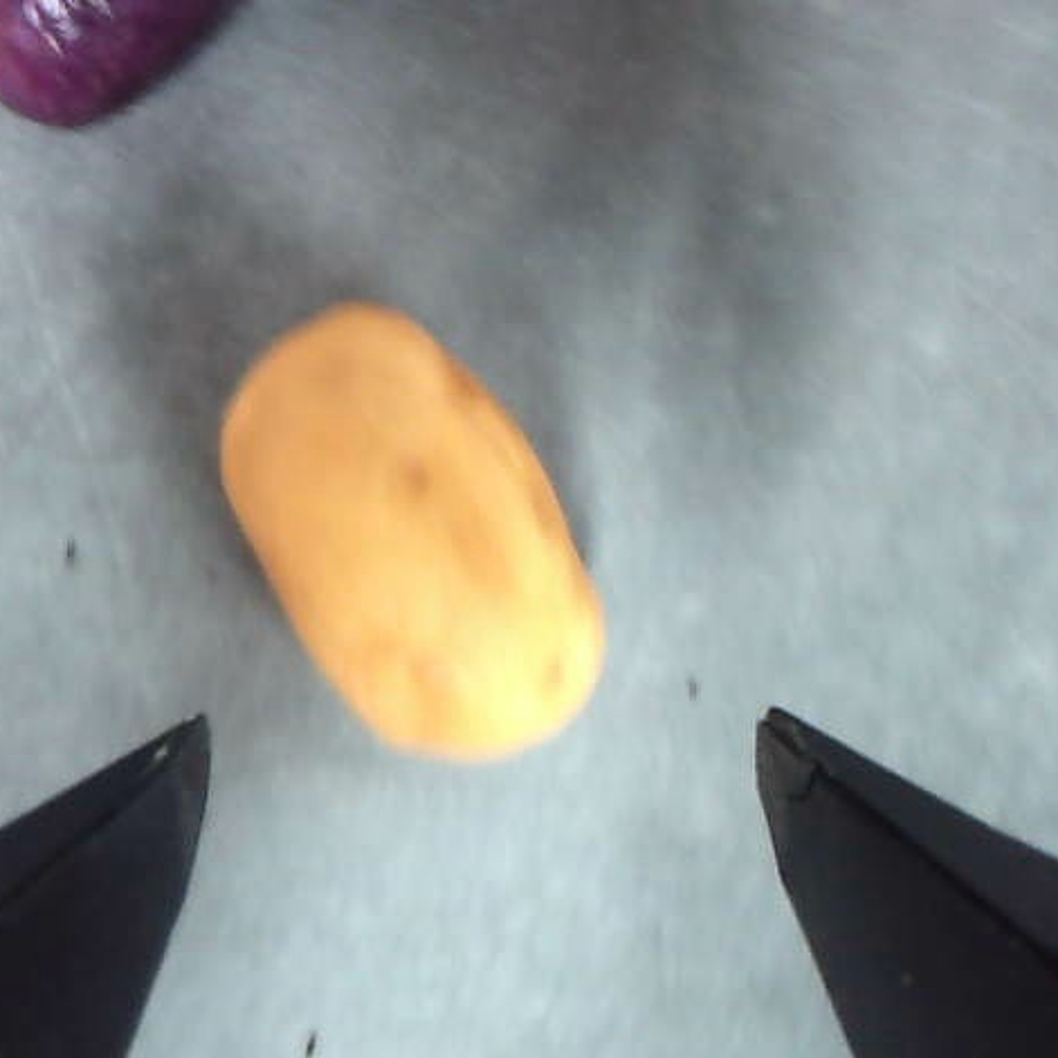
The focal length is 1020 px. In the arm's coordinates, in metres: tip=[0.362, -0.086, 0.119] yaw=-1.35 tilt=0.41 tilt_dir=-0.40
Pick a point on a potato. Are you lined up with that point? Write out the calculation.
Potato: pixel (414, 535)
Spot straight below the gripper: (413, 681)
Offset right in the image ≈ -0.001 m
Offset up in the image ≈ 0.027 m
Image right, in the arm's axes = (cos(yaw), sin(yaw)) = (cos(-1.35), sin(-1.35)) = (0.219, -0.976)
Image up, in the arm's axes = (-sin(yaw), cos(yaw)) = (0.976, 0.219)
Move = offset right · image right + offset up · image up = -0.001 · (0.219, -0.976) + 0.027 · (0.976, 0.219) = (0.026, 0.007) m
Target = tip + move = (0.362, -0.086) + (0.026, 0.007) = (0.388, -0.079) m
Length of the move = √(0.026² + 0.007²) = 0.027 m
Lined up (within 0.02 m)? 0.027 ≥ 0.02, so no
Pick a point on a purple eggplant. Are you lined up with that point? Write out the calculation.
Purple eggplant: pixel (79, 46)
Spot straight below the gripper: (413, 681)
Offset right in the image ≈ -0.058 m
Offset up in the image ≈ 0.117 m
Image right, in the arm's axes = (cos(yaw), sin(yaw)) = (cos(-1.35), sin(-1.35)) = (0.219, -0.976)
Image up, in the arm's axes = (-sin(yaw), cos(yaw)) = (0.976, 0.219)
Move = offset right · image right + offset up · image up = -0.058 · (0.219, -0.976) + 0.117 · (0.976, 0.219) = (0.101, 0.082) m
Target = tip + move = (0.362, -0.086) + (0.101, 0.082) = (0.463, -0.004) m
Length of the move = √(0.101² + 0.082²) = 0.130 m
Lined up (within 0.02 m)? 0.130 ≥ 0.02, so no
